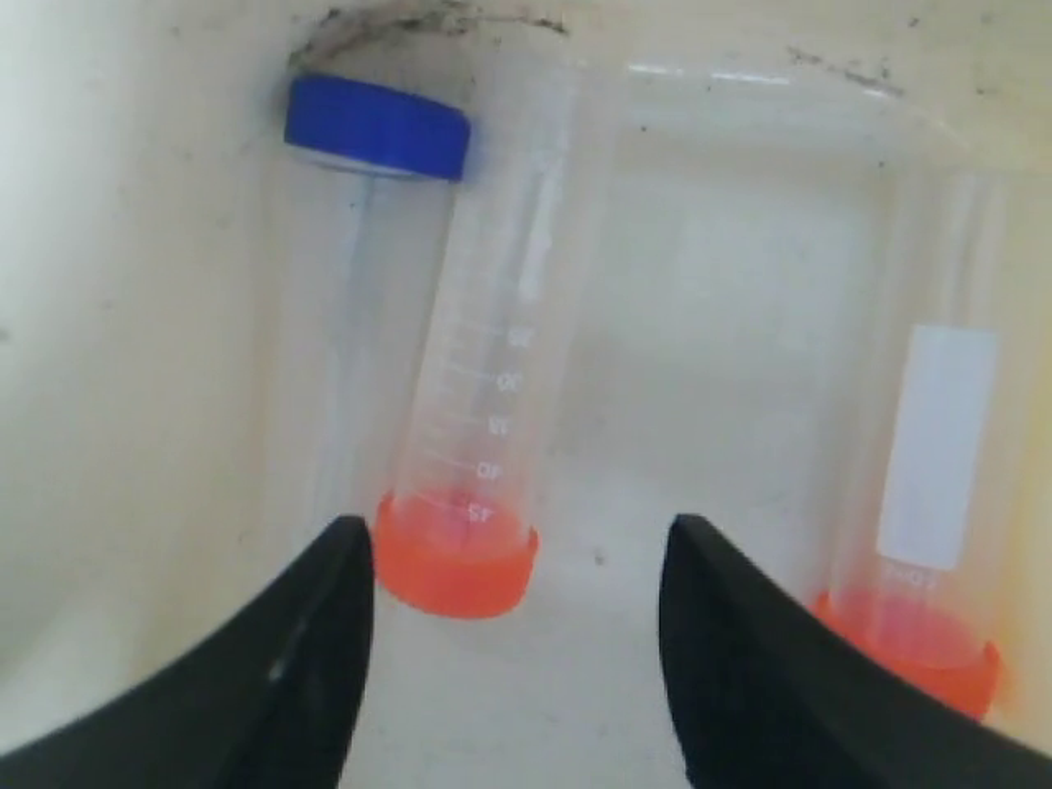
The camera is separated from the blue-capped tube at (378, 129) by 14 cm.
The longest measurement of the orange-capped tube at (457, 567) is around 11 cm.
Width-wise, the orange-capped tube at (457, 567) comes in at 3 cm.
